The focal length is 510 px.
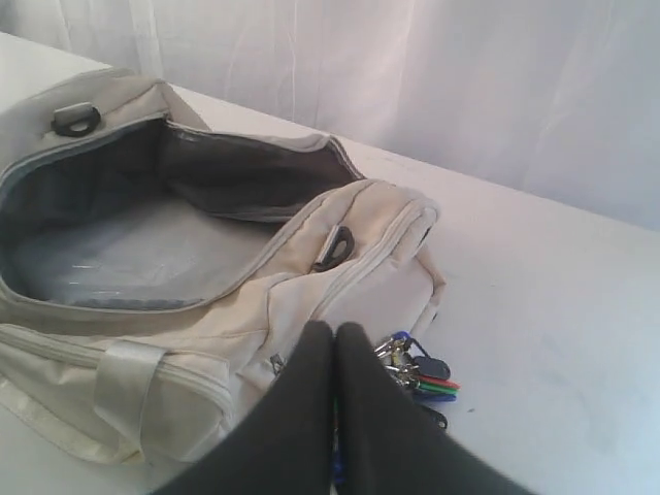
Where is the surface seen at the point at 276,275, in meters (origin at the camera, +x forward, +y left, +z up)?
(0.403, 0.041, -0.040)

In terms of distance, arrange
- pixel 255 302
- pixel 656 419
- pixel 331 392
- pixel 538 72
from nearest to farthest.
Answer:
pixel 331 392
pixel 255 302
pixel 656 419
pixel 538 72

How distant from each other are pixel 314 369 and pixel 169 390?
288mm

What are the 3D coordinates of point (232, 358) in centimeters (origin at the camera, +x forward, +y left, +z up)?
(36.1, 6.8, -9.4)

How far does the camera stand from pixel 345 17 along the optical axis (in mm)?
854

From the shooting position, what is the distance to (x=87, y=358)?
362 mm

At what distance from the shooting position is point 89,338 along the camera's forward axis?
377 millimetres

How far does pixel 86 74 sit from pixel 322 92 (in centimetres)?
46.8

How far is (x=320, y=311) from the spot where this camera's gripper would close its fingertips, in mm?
259

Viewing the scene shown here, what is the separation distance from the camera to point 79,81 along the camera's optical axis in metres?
0.57

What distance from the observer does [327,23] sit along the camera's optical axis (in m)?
0.88

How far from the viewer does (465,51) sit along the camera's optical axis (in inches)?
31.61

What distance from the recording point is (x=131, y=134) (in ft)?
1.82

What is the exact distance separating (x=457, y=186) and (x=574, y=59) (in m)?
0.25

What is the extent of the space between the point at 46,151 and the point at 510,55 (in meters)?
0.65

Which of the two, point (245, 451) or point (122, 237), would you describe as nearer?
point (245, 451)

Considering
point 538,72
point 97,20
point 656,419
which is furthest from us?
point 97,20

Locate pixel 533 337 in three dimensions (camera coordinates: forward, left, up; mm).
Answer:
(583, -233, -128)

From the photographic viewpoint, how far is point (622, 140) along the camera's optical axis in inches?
31.11

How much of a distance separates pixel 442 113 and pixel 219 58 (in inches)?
18.25

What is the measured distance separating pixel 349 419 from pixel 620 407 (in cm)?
54.8

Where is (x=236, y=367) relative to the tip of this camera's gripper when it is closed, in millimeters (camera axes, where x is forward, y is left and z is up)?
(247, 68, -69)

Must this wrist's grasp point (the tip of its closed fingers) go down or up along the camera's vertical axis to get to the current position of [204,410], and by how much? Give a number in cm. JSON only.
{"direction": "down", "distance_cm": 9.4}

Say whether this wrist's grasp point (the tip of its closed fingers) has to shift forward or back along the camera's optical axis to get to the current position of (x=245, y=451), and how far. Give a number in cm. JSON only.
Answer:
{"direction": "back", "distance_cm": 5.1}

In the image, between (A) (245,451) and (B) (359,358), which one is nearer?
(A) (245,451)

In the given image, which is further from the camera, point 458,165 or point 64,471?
point 458,165

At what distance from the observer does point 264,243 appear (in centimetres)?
57.9
